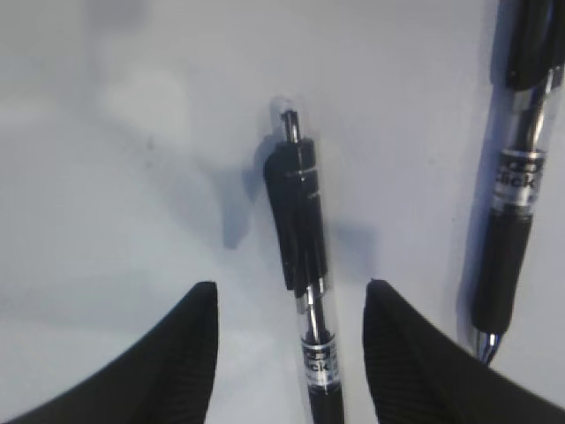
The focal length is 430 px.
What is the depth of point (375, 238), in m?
0.14
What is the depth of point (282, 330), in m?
0.15
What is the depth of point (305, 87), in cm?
12.6
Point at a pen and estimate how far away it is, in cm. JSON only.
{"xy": [291, 174], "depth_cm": 12.5}
